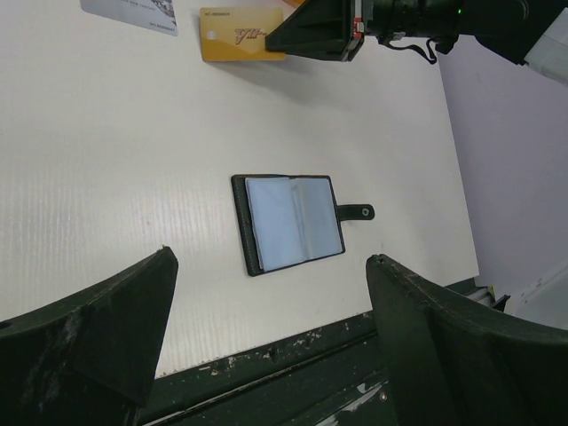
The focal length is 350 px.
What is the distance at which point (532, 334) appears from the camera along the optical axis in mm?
61

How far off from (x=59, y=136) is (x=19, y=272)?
0.100 metres

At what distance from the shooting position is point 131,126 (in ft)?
0.955

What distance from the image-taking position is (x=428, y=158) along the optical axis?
2.280 ft

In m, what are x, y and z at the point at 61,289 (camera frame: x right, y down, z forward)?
(-0.155, 0.050, 0.237)

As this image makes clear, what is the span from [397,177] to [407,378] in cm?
52.7

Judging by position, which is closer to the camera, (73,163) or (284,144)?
(73,163)

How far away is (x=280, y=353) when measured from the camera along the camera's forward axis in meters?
0.359

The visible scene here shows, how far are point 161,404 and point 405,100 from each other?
639 millimetres

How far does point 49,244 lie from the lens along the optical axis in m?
0.236

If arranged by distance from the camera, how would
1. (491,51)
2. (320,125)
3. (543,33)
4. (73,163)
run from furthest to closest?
(491,51), (320,125), (543,33), (73,163)

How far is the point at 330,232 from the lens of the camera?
433 millimetres

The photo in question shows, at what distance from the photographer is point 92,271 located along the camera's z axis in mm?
252

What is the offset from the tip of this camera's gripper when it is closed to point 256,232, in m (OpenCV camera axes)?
(-0.024, -0.004, 0.200)

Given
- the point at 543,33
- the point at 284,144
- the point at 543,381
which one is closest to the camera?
the point at 543,381

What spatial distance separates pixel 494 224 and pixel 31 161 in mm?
858

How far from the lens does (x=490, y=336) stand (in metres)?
0.061

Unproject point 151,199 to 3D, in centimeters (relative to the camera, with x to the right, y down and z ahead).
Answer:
(-11.3, -1.5, 29.1)

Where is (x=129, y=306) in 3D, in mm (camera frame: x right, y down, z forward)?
(-47, 27, 104)

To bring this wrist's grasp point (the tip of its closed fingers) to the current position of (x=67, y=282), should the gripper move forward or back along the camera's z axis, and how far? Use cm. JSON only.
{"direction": "forward", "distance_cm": 9.1}

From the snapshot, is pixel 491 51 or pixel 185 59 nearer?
pixel 185 59

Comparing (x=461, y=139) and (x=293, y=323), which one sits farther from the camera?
(x=461, y=139)

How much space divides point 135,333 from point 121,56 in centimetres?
27.3

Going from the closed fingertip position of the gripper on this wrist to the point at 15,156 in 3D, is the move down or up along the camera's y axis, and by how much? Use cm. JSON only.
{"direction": "up", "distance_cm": 6.0}

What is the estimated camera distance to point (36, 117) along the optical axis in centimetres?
24.5

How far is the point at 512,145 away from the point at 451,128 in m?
0.135

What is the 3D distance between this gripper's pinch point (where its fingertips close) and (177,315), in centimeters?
17.5
